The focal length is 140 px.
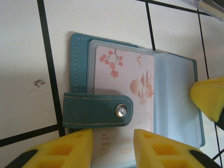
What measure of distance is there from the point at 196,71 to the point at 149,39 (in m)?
0.069

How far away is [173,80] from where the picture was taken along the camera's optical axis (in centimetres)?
13.1

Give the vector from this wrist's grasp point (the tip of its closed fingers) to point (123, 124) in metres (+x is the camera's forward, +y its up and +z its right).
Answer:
(0.002, 0.007, 0.007)

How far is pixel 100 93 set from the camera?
96mm

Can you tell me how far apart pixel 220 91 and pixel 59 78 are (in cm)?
12.8

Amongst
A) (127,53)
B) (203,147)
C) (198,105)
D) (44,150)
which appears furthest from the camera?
(203,147)

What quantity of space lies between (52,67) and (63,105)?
0.027 meters

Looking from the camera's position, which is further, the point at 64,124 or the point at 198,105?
the point at 198,105

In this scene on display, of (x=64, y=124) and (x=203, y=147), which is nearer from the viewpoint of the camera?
(x=64, y=124)

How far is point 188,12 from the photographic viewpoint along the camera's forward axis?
177mm

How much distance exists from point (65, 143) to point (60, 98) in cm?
3.2

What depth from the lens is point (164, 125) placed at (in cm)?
12.3

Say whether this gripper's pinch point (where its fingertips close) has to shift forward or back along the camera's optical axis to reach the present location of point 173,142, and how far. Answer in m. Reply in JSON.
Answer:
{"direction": "back", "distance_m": 0.022}

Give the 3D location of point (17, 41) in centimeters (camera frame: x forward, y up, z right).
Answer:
(8.2, 2.6, -5.6)

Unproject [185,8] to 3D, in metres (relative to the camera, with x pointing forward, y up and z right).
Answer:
(0.174, 0.097, 0.094)

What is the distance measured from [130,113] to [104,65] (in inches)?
1.53

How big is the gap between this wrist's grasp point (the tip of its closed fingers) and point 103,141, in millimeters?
8

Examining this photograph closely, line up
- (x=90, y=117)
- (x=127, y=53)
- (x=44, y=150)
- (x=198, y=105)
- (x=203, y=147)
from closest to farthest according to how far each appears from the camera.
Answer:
1. (x=44, y=150)
2. (x=90, y=117)
3. (x=127, y=53)
4. (x=198, y=105)
5. (x=203, y=147)

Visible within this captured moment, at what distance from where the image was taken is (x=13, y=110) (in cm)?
7.9

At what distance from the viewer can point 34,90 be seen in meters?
0.085

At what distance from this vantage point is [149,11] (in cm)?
14.1

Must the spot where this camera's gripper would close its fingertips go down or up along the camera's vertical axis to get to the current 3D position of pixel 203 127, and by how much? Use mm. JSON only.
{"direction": "down", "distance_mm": 21}

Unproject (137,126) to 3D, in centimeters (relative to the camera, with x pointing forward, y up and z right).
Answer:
(10.9, -3.3, 2.1)

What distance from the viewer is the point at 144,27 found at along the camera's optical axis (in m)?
0.136

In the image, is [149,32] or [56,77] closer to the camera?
[56,77]

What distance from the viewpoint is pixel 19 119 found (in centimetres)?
8.0

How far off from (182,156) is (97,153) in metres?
0.055
